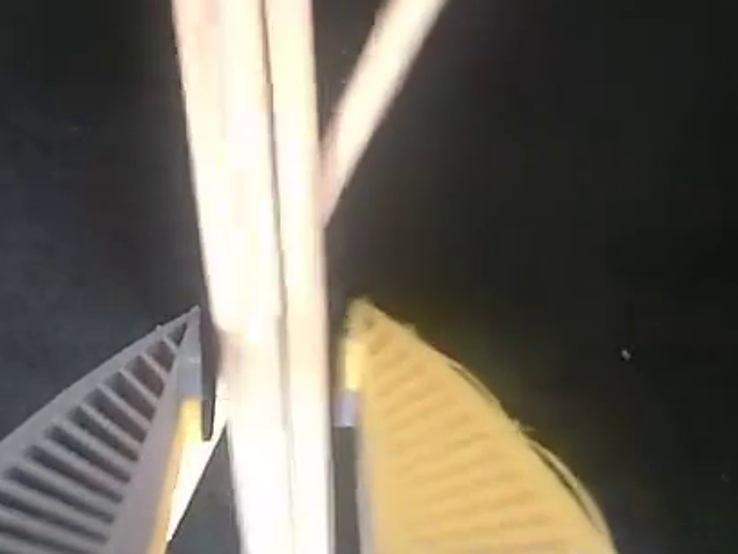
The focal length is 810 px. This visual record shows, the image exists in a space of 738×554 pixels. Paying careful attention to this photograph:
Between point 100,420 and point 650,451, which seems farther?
point 650,451

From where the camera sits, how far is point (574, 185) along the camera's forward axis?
0.449 feet

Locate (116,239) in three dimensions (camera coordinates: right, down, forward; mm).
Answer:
(-44, -6, 141)

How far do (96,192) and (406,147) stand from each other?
0.054 metres

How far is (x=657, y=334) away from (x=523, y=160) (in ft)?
0.125

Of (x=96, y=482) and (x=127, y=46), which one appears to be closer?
(x=96, y=482)

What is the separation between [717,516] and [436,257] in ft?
0.222

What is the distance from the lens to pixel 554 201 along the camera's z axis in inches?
5.43

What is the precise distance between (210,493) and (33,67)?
0.082 m

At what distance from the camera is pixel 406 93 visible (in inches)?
5.29

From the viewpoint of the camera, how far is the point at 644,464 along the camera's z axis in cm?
15.0

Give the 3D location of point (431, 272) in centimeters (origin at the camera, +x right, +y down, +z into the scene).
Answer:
(1.1, -0.1, 14.3)

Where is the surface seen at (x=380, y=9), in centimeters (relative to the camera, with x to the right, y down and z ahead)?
(0.2, -4.3, 13.0)

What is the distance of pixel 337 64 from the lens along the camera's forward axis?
132 mm

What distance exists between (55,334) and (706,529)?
0.399 ft

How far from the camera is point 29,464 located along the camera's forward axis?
9.2cm

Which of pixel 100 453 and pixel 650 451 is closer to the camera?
pixel 100 453

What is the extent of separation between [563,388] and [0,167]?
4.16 inches

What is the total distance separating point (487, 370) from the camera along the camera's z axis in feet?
0.484

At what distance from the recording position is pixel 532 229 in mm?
140

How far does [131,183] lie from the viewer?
0.138 metres
